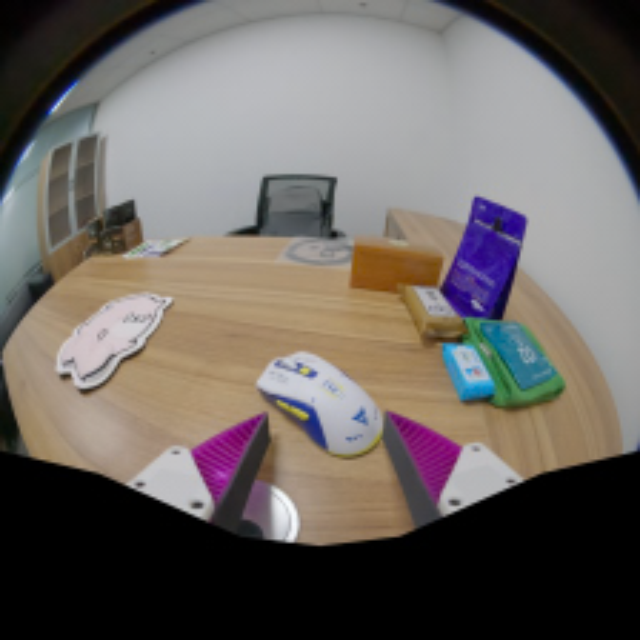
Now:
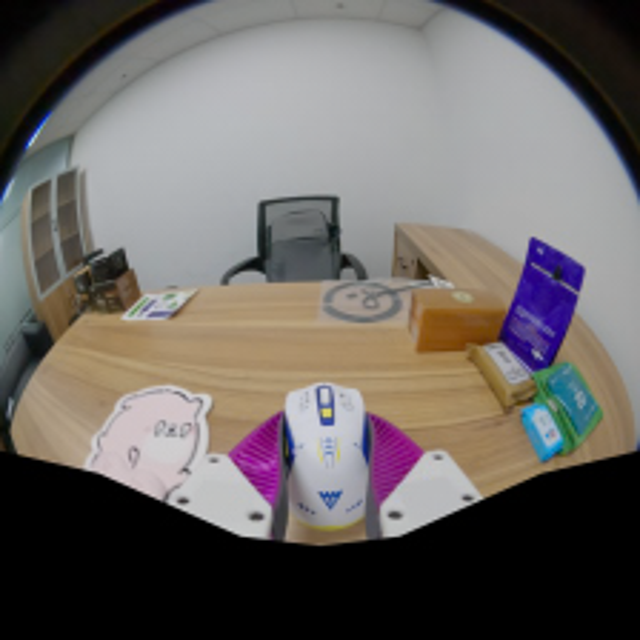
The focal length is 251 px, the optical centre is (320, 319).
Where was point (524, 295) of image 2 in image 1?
[466, 250]
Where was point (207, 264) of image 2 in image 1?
[210, 232]
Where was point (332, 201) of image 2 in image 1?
[330, 181]
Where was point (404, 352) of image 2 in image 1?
[339, 285]
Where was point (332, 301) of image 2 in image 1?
[296, 250]
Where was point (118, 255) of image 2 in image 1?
[128, 206]
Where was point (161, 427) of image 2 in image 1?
[129, 316]
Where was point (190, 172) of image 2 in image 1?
[204, 146]
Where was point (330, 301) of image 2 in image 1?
[293, 249]
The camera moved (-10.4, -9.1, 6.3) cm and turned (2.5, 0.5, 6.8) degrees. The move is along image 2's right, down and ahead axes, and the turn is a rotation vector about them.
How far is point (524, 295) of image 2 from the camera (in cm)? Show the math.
Same point in image 1: (466, 250)
Lens distortion: too large to triangulate
Depth ≈ 29.6 cm
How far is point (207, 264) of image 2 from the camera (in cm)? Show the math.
Same point in image 1: (210, 232)
Lens distortion: too large to triangulate
Depth ≈ 174.2 cm
